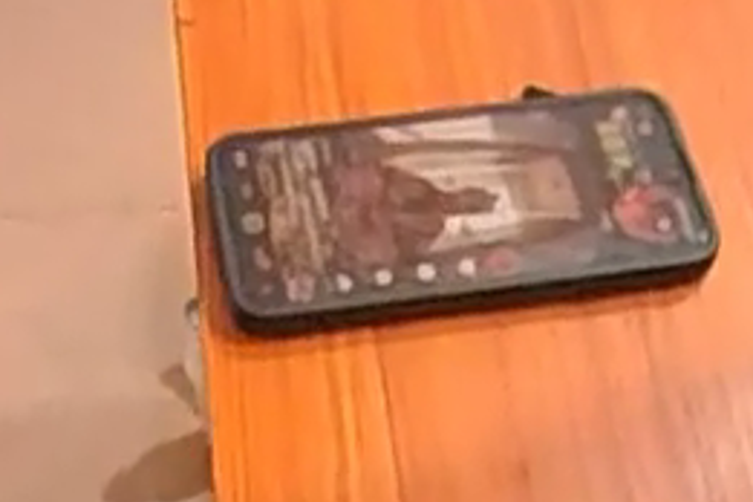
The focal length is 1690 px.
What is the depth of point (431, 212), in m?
0.552
